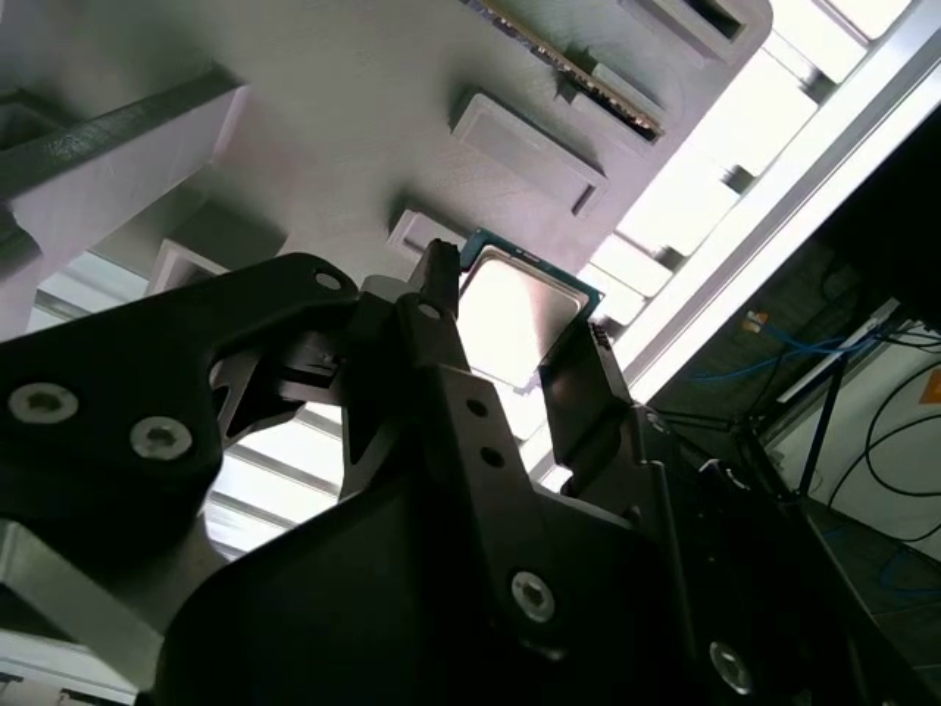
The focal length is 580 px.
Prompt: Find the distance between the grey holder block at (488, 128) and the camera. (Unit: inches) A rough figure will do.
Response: 8

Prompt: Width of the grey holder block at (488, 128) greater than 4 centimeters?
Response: No

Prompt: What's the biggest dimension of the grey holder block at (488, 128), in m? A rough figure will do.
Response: 0.06

